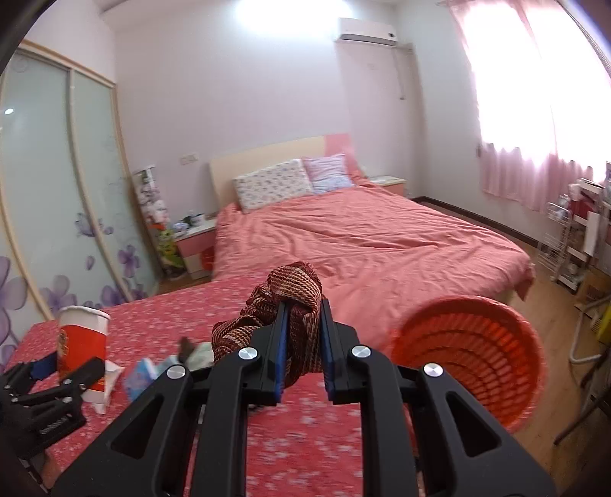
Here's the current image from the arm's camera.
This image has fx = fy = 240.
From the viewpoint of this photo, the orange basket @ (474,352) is 342 millimeters away.
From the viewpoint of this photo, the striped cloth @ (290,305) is 115 millimeters away.
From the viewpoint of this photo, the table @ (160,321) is 416 millimeters away.
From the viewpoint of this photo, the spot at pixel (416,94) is 2275 millimeters away.
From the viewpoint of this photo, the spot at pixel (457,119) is 1887 millimeters away.
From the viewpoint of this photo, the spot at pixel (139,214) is 1956 millimeters away.
